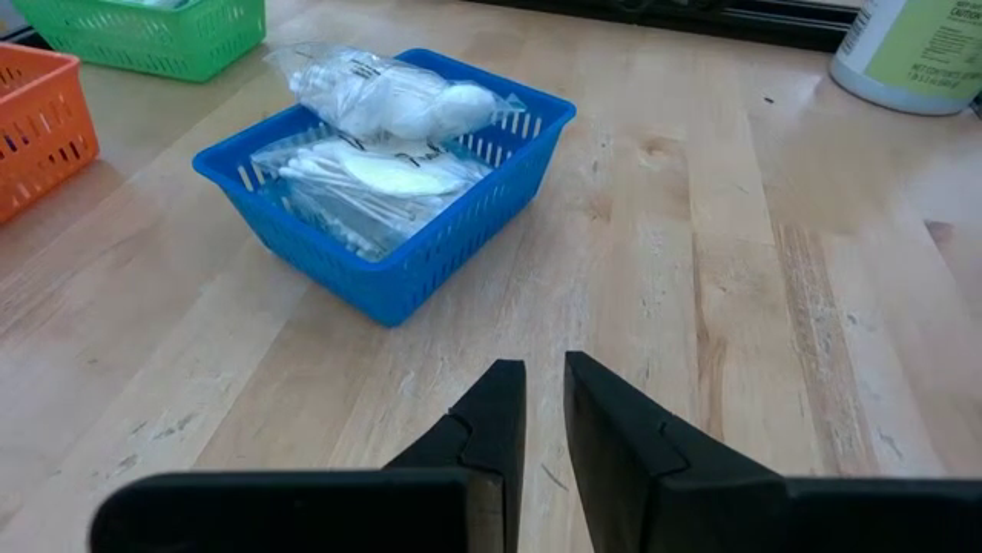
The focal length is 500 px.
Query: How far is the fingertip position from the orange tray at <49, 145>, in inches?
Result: about 12.1in
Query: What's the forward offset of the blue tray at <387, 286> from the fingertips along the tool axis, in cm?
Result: about 8.2cm
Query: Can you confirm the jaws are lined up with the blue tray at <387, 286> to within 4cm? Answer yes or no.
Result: no
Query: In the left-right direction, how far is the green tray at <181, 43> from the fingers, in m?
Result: left 0.227m
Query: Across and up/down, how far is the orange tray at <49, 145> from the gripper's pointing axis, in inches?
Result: left 9.9in, up 1.3in
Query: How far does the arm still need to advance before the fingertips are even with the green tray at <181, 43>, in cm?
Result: about 27.6cm
